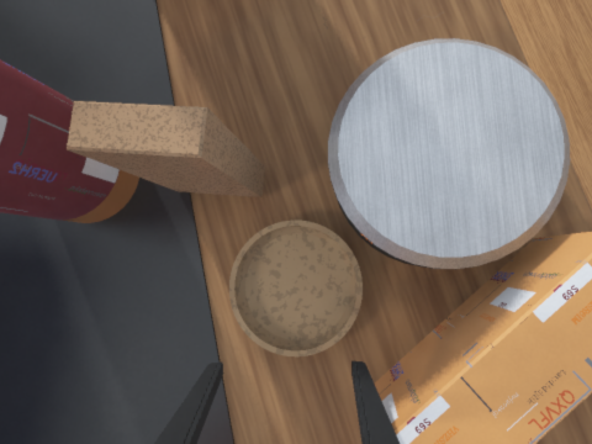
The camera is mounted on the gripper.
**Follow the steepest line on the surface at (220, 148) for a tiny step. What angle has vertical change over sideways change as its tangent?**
90°.

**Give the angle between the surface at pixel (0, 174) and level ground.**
90°.

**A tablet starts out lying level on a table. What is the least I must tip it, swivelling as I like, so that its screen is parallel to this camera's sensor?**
11°.

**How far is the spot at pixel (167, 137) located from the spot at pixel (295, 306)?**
3.5 inches.

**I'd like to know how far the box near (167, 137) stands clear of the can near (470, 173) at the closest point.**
1.2 inches.

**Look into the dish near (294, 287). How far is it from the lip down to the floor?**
0.3 inches.

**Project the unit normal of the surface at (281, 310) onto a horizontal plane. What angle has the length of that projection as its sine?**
0°.

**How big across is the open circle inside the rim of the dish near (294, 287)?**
2.0 inches.

